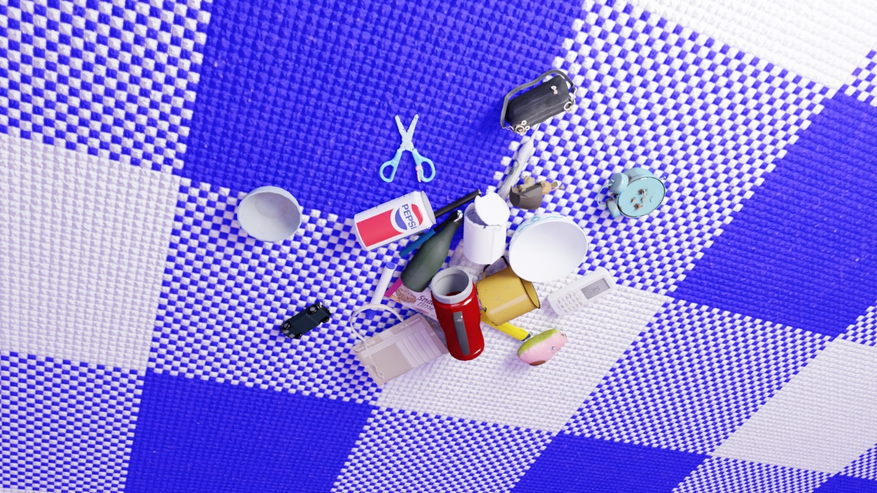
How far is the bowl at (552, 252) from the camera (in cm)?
116.1
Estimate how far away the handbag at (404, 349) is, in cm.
127.9
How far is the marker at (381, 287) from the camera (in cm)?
123.1
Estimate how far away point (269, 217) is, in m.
1.05
